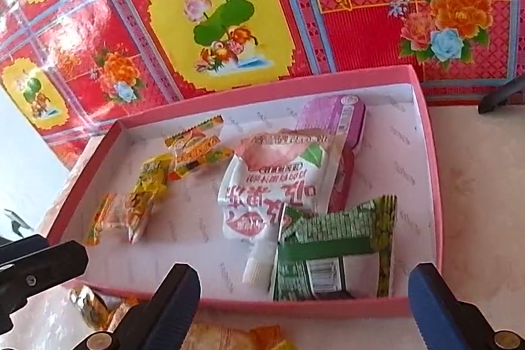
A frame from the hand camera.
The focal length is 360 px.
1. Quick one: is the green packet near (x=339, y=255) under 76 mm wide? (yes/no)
yes
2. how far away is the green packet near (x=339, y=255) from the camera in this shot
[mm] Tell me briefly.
Depth: 155 mm.
